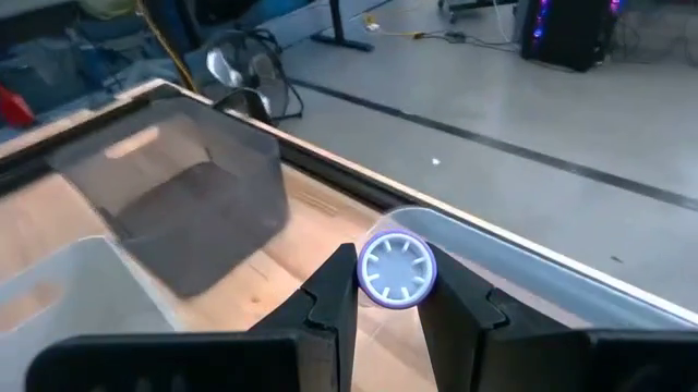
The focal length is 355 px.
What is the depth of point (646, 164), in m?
1.48
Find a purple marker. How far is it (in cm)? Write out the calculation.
Location: (398, 268)
Opposite edges: (397, 228), (397, 308)
Size in pixels = 308 - 228 = 80 px
True size ~ 1.9 cm
Depth = focal length * true size / size in pixels = 355 * 1.9 / 80 = 8.4 cm
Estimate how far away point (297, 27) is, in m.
3.50
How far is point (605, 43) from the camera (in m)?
2.10
